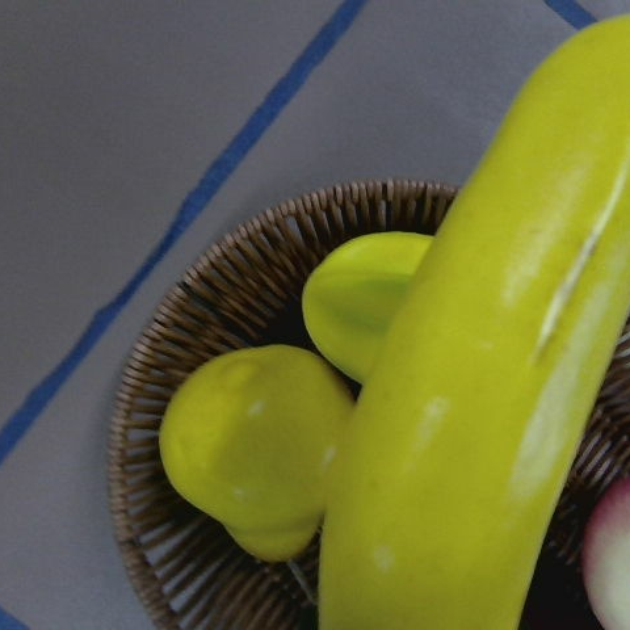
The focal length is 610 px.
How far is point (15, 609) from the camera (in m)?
0.286
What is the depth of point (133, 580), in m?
0.241
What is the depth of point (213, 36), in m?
0.292
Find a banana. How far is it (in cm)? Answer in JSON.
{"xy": [456, 452], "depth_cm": 10.6}
